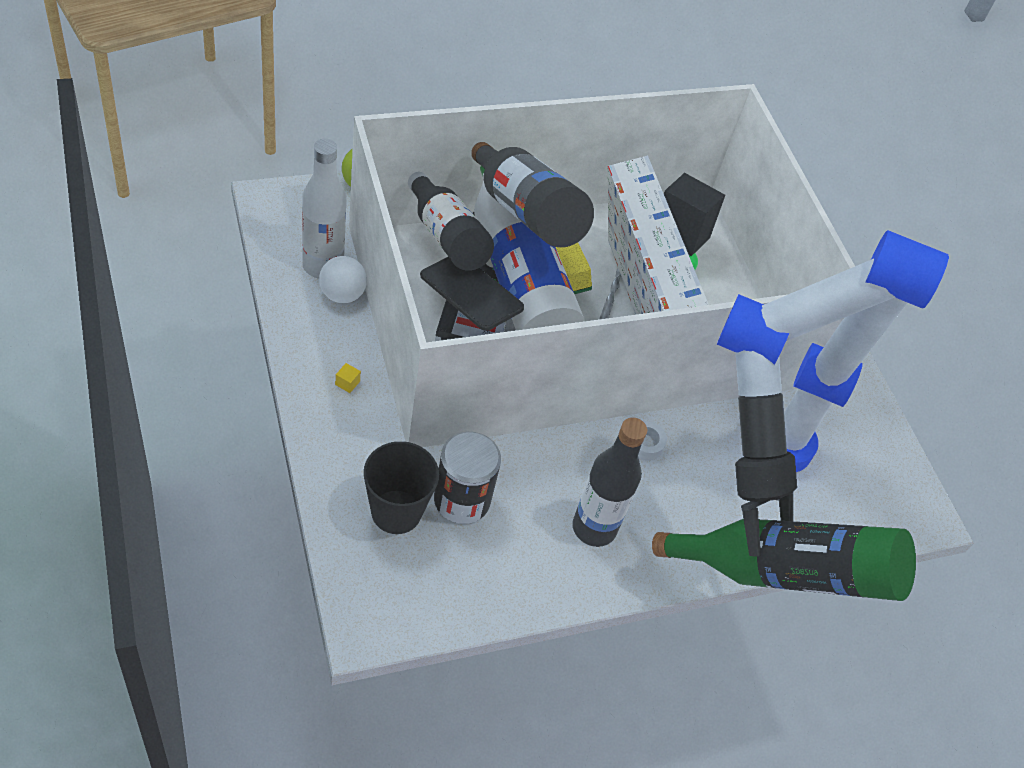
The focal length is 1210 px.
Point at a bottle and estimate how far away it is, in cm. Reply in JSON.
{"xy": [323, 211], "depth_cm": 163.0}
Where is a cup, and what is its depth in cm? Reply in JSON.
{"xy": [399, 484], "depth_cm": 154.2}
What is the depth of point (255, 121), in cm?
310.8
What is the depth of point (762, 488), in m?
1.320
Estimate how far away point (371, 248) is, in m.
1.645
